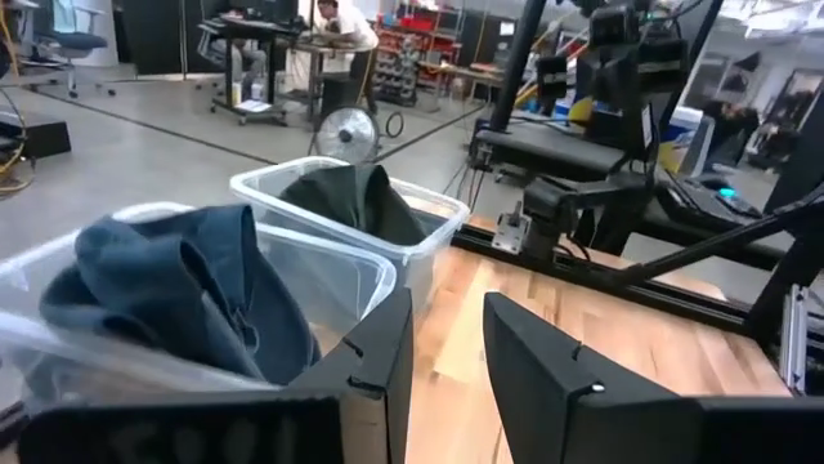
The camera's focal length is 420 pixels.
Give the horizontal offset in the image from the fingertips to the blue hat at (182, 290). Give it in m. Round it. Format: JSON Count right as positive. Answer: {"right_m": -0.17}
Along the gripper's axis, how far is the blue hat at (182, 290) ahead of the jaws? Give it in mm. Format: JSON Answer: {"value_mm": 151}
